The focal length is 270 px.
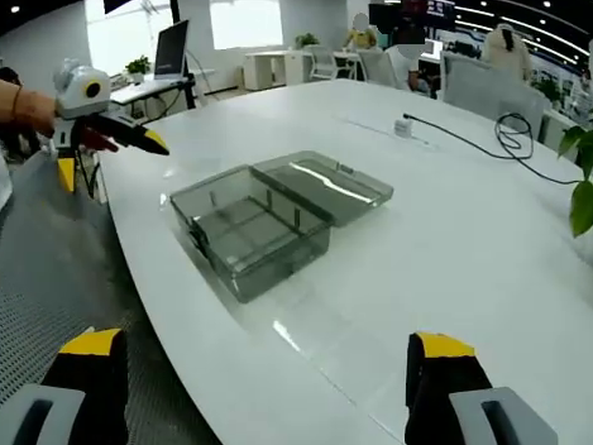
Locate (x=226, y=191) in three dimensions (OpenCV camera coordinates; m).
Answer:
(-0.093, -0.042, 0.348)

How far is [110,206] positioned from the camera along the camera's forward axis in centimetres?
36.7

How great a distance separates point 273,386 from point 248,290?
0.09m

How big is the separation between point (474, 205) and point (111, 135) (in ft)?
1.85

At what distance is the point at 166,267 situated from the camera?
270 mm

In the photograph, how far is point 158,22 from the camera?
10.829 feet

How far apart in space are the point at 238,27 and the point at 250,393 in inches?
229.46

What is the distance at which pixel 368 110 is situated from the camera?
74.0 centimetres

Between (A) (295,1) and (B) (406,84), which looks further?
(A) (295,1)

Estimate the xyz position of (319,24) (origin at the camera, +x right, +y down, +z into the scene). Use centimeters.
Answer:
(68.4, -472.1, 512.2)

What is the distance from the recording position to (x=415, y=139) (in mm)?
560

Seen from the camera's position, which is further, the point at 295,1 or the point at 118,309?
the point at 295,1

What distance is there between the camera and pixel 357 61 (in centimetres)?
321.9

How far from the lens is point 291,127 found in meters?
0.61

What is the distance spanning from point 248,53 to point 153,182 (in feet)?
17.86

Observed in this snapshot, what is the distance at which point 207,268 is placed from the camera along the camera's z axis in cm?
27.0

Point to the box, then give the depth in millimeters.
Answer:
(248, 230), 317 millimeters

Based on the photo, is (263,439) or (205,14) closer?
(263,439)
